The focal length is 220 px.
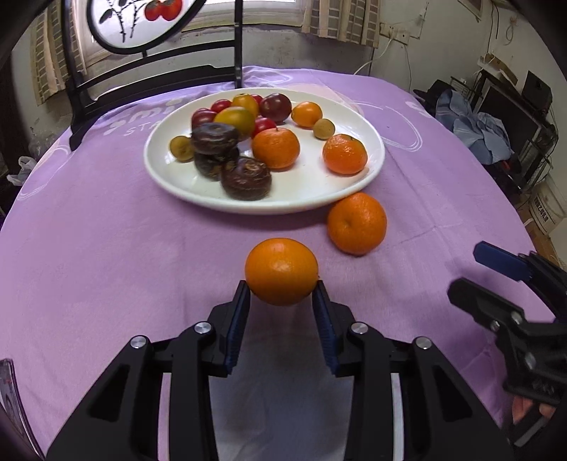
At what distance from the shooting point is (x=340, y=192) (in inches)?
5.68

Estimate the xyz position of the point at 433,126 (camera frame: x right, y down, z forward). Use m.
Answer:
(0.307, -0.215, 0.317)

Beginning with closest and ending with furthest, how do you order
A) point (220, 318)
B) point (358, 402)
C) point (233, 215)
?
point (358, 402)
point (220, 318)
point (233, 215)

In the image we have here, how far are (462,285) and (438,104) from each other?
108.0cm

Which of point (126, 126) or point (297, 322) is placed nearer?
point (297, 322)

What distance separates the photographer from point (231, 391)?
10.2 cm

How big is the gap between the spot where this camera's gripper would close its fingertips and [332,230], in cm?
5.6

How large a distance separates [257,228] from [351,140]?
0.385 feet

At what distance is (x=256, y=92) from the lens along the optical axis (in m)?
0.277

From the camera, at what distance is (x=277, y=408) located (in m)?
0.098

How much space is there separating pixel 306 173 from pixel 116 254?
7.38 inches

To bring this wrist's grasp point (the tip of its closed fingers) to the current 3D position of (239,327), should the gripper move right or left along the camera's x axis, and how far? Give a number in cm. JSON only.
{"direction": "left", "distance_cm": 1.8}

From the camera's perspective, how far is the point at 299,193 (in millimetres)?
183

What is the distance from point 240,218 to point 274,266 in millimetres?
78

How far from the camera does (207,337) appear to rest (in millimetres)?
73

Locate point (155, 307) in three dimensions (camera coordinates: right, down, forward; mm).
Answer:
(-86, 51, 126)

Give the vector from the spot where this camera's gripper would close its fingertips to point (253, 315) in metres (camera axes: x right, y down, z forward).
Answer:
(-0.016, 0.018, 0.001)

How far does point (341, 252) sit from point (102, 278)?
196 mm

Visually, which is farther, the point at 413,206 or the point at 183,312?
the point at 413,206

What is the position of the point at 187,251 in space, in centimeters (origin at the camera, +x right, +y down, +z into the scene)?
(-6.9, 1.4, 15.3)

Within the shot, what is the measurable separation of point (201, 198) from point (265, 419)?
0.146 metres

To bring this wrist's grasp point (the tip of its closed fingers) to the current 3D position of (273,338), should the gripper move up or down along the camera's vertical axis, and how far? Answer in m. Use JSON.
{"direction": "down", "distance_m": 0.030}

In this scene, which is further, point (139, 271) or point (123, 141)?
point (123, 141)

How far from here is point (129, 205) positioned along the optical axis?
17.4 cm

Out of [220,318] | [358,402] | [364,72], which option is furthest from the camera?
[364,72]

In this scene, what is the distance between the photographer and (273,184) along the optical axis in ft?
0.613

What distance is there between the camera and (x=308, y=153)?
0.726 feet
